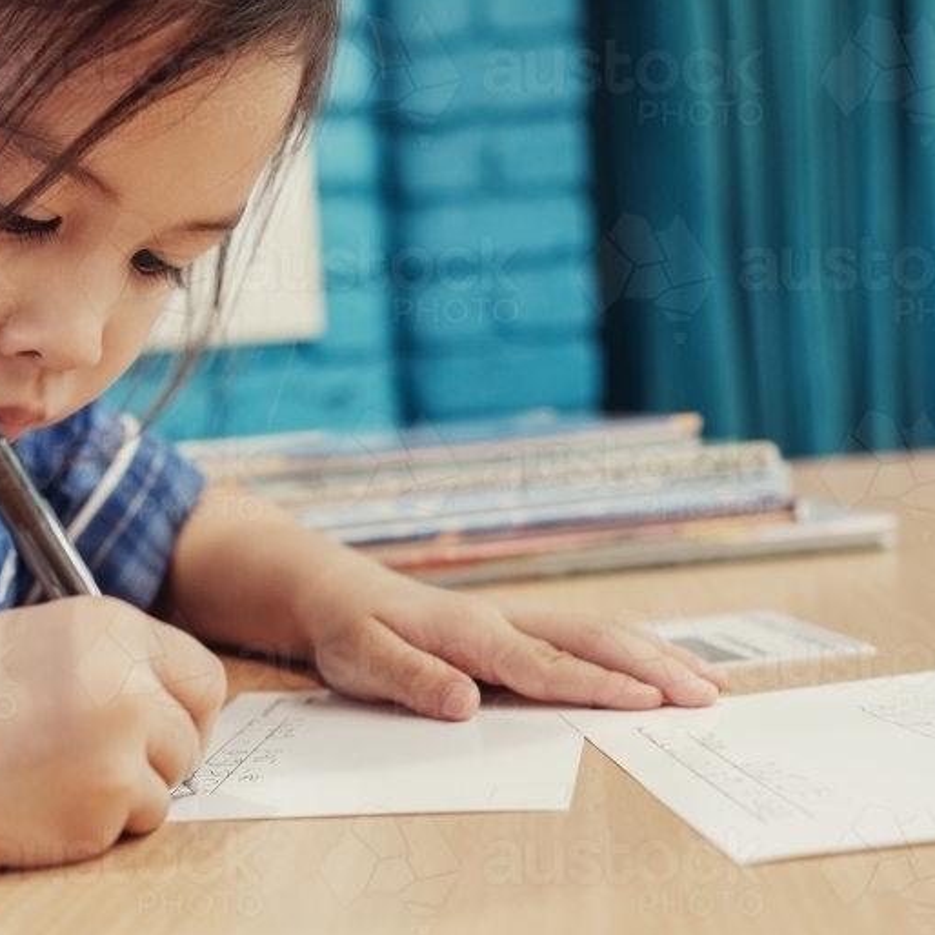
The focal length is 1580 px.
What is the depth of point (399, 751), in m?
0.531
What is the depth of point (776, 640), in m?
0.690
